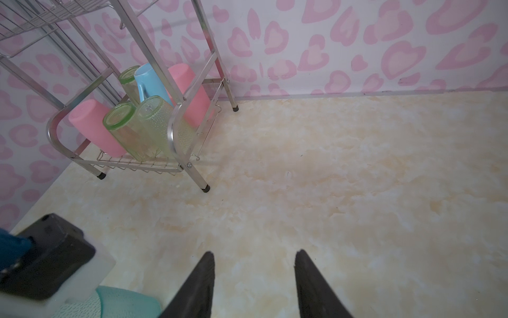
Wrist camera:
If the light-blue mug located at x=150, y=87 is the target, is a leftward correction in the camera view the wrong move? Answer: No
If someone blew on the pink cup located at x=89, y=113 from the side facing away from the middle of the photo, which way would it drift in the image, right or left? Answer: Right
